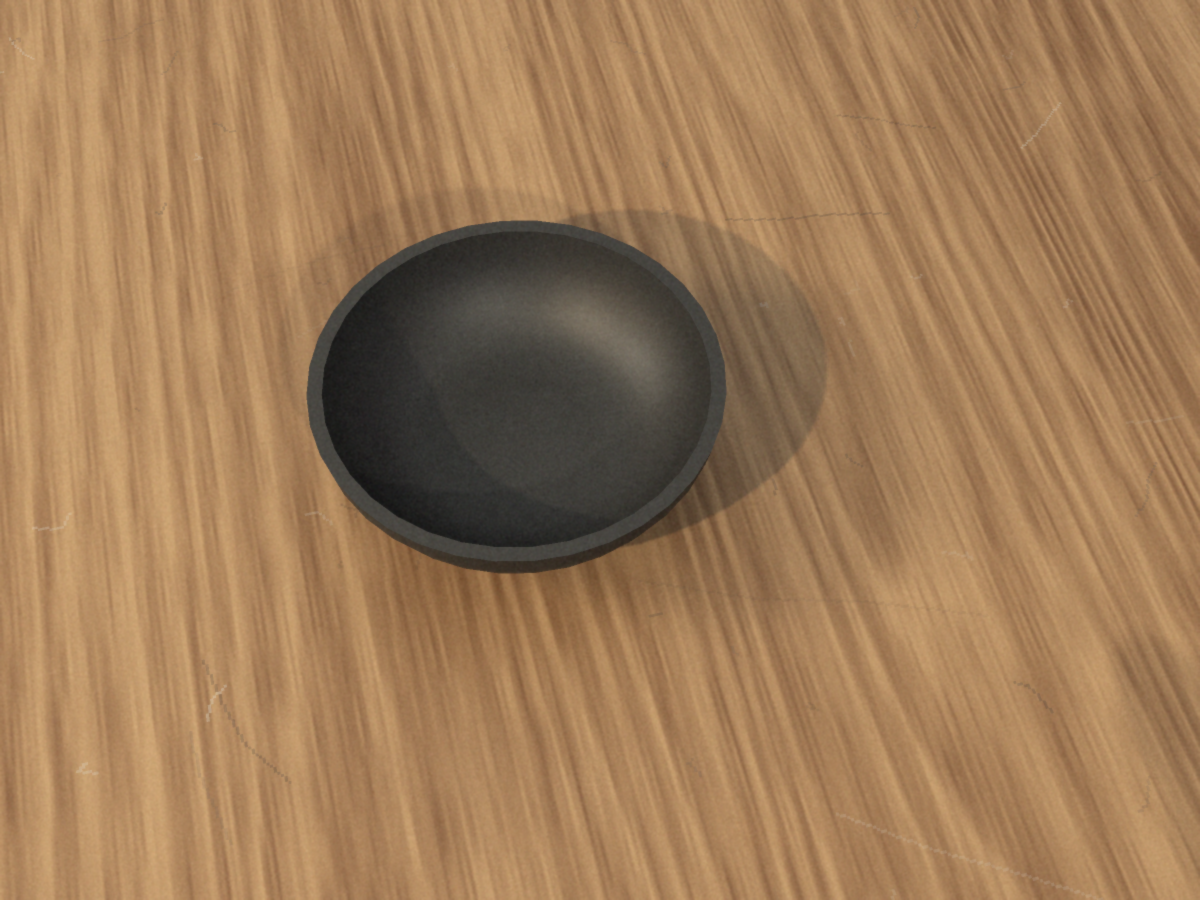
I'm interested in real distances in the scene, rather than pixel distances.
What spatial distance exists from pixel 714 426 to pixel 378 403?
0.236 ft

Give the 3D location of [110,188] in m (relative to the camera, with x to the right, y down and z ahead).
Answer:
(-0.114, -0.061, 0.402)

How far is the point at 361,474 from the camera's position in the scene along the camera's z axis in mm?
343

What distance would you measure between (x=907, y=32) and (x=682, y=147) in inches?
2.73

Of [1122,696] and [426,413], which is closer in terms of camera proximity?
[1122,696]

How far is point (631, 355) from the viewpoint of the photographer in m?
0.366

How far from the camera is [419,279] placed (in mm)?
363

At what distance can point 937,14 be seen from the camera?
1.430ft

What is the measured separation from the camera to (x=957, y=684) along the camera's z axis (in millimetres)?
333

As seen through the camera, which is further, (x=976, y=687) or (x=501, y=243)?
(x=501, y=243)

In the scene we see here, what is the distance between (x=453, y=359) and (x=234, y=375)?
4.8cm

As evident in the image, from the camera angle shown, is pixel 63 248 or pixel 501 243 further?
pixel 63 248

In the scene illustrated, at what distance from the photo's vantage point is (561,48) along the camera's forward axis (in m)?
0.428

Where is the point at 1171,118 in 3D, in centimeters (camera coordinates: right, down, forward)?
(13.8, -8.0, 41.6)

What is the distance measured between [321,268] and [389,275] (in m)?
0.038

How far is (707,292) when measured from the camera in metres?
0.386

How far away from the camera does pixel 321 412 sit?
337mm

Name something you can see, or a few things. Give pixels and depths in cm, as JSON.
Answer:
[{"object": "bowl", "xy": [516, 395], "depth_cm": 36.5}]
